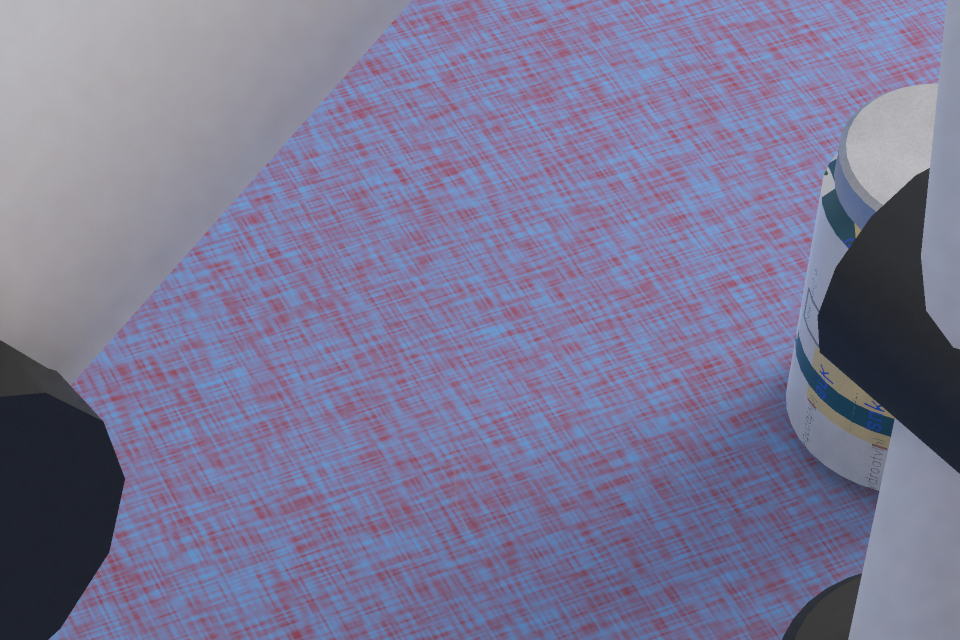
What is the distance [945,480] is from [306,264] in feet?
1.054

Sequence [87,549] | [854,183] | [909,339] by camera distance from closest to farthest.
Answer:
[87,549]
[909,339]
[854,183]

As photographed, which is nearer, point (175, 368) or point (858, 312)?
point (858, 312)

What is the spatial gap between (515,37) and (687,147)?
0.086m

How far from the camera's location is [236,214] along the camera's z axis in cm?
108.8

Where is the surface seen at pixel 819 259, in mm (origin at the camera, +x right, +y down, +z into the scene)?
(107, -19, 968)

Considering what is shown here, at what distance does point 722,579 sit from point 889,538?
0.136 metres

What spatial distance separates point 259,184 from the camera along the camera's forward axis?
109.9 cm

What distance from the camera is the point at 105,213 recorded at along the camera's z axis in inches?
19.02

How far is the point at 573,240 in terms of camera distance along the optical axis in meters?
1.087

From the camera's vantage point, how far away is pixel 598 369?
1043 mm

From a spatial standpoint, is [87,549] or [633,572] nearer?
[87,549]

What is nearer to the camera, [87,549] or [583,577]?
[87,549]

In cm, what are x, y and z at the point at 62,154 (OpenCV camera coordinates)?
(-6.5, -2.6, 47.9)

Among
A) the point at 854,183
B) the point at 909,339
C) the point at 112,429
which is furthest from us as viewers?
the point at 112,429

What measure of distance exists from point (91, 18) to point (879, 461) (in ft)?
1.820

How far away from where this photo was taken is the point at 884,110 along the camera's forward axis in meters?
0.962

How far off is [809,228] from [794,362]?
0.326 ft

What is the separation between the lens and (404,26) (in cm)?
116.5

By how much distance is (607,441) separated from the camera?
1.019m

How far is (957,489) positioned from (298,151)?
370 millimetres

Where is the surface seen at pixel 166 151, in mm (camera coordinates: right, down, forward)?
(-49, -27, 484)

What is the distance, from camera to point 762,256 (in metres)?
1.086
